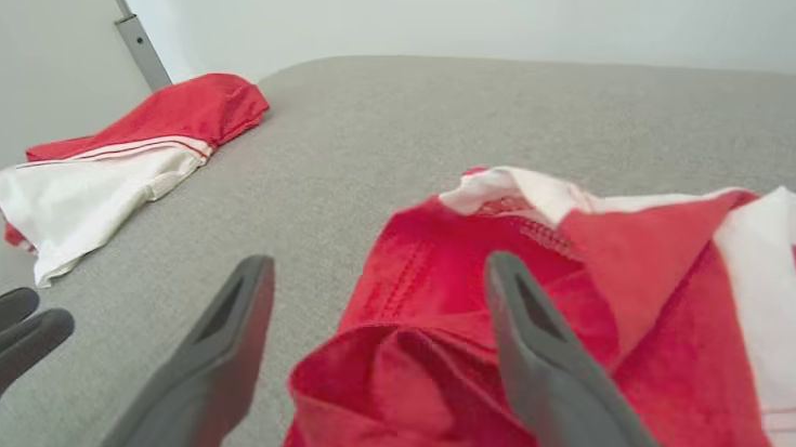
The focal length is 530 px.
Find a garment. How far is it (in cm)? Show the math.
Pixel: (67, 194)
Opposite edges: (5, 239), (241, 79)
Apparent size = √((241 - 5)² + (239 - 79)²) = 285 px
Actual size ≈ 21.6 cm
Depth = focal length × actual size / apparent size = 530 × 21.6 / 285 = 40.2 cm
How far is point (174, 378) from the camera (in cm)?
7.9
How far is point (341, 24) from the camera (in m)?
0.758
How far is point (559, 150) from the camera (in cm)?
28.9
